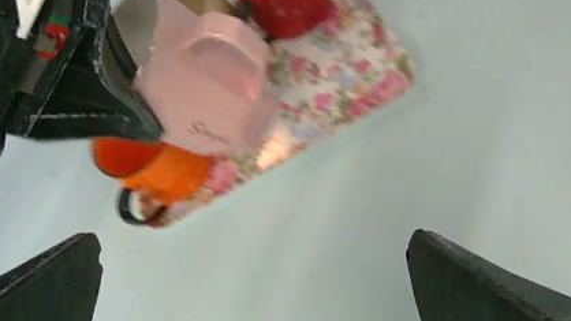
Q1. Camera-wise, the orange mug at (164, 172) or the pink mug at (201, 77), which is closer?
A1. the pink mug

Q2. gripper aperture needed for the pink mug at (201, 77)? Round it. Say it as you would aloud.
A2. eight centimetres

